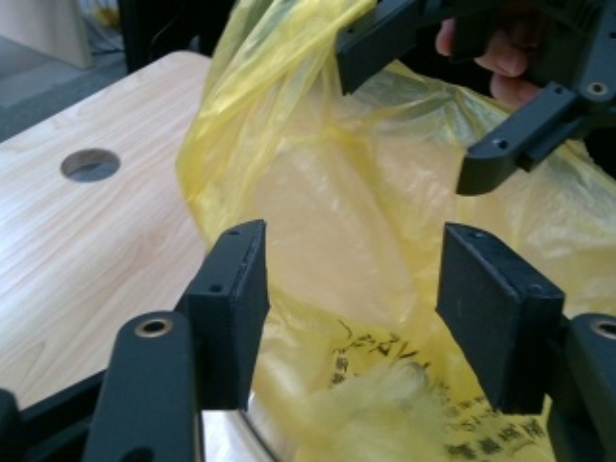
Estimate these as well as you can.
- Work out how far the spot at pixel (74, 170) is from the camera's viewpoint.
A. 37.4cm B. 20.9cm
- A
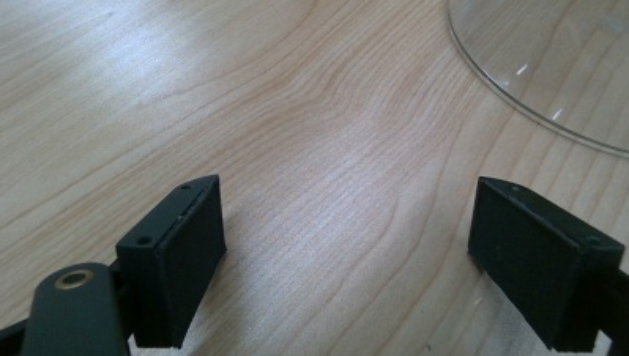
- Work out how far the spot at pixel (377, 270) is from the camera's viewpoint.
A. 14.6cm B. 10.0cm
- B
